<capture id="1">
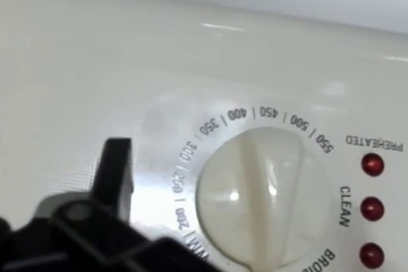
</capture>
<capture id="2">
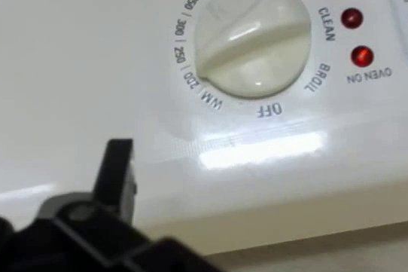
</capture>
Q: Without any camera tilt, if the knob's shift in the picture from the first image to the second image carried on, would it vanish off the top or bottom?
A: top
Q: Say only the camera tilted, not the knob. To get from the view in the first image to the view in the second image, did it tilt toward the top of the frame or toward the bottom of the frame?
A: toward the bottom of the frame
